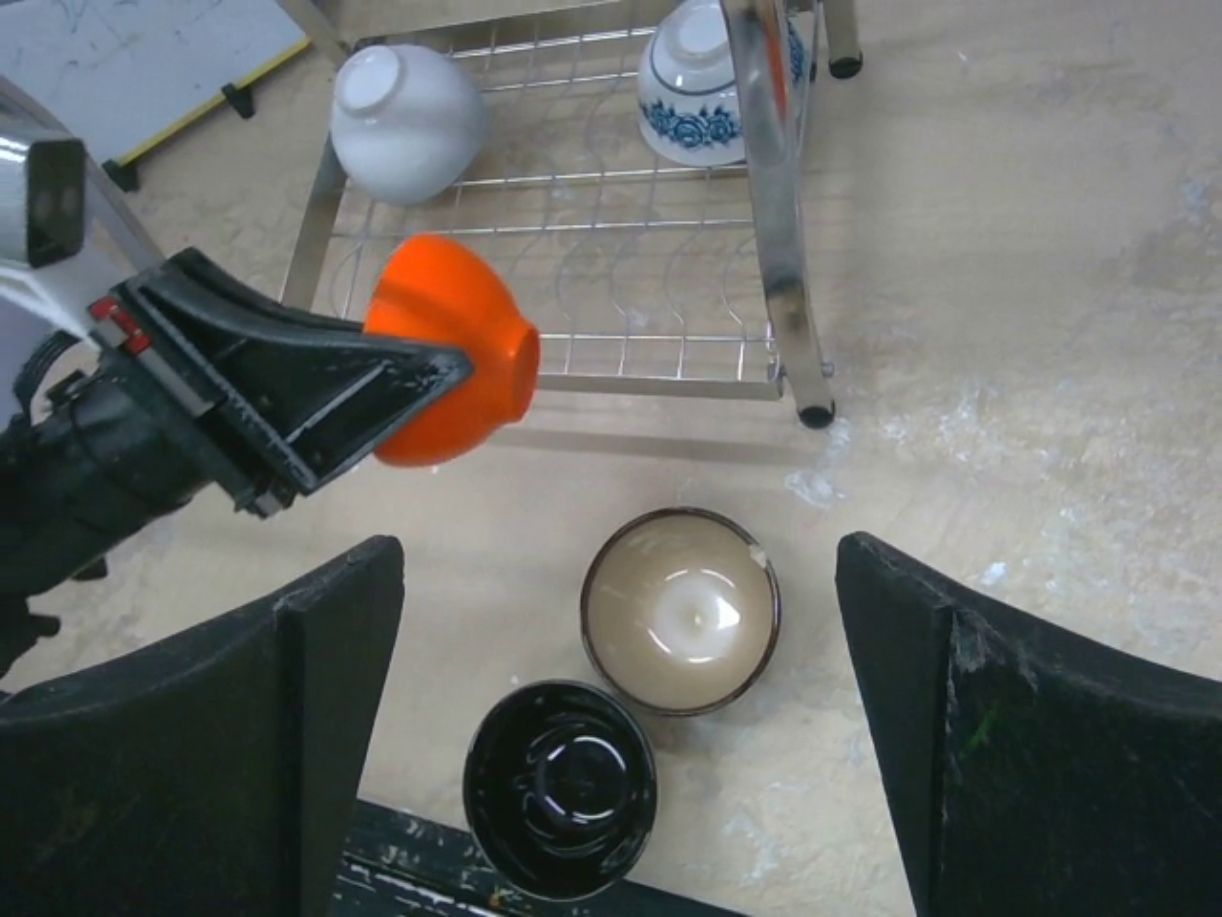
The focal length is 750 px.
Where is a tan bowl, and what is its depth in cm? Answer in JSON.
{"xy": [680, 597], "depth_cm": 45.6}
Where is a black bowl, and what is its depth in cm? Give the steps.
Location: (558, 778)
Edges: (464, 790), (655, 790)
Size in pixels = 655 − 464 = 191 px
True size ≈ 10.8 cm
Depth = focal length × true size ÷ size in pixels = 750 × 10.8 ÷ 191 = 42.4 cm
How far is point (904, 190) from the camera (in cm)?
49.6
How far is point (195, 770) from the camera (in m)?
0.08
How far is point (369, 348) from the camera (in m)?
0.30
